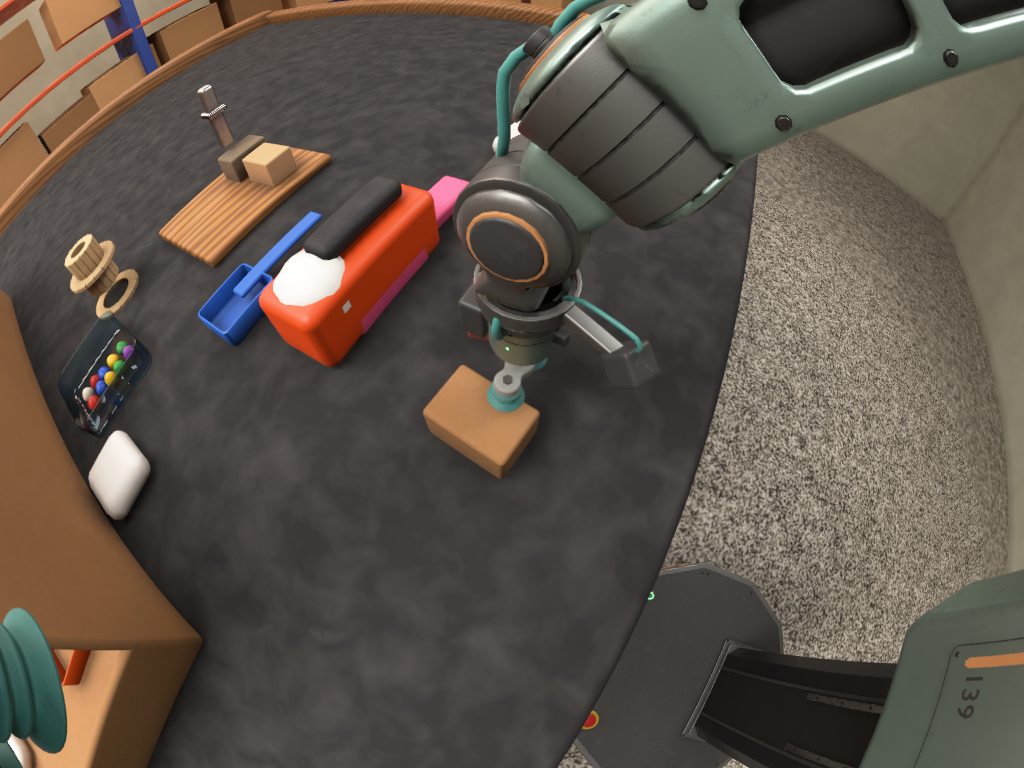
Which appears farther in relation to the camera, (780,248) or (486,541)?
(780,248)

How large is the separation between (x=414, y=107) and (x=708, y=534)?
4.382 feet

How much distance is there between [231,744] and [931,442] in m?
2.447

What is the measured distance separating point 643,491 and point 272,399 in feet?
1.311

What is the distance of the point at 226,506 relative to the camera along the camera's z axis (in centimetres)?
35.0

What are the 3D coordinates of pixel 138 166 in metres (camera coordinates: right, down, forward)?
(-1.002, -0.584, 0.690)

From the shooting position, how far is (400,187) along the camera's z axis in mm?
412

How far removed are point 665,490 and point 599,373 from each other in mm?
140

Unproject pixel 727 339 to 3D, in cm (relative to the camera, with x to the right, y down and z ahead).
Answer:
(26.4, -5.5, 46.4)

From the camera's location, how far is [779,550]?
106.2 centimetres

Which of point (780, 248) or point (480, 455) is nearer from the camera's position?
point (480, 455)

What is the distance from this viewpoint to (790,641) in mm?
922

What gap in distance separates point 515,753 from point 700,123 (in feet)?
1.432

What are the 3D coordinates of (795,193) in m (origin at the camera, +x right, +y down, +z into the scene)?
(1.733, -1.164, 1.958)

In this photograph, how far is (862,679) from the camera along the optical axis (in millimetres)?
327

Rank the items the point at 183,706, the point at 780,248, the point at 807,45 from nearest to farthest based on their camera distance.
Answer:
the point at 807,45, the point at 183,706, the point at 780,248

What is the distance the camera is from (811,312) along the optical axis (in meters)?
1.511

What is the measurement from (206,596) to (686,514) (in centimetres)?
117.4

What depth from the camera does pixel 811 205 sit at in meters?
1.920

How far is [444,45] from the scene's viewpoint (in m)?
0.919

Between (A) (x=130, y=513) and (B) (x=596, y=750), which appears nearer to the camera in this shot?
(A) (x=130, y=513)

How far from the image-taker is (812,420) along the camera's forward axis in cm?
127.1

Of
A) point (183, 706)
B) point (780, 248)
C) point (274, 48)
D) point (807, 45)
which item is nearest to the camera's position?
point (807, 45)
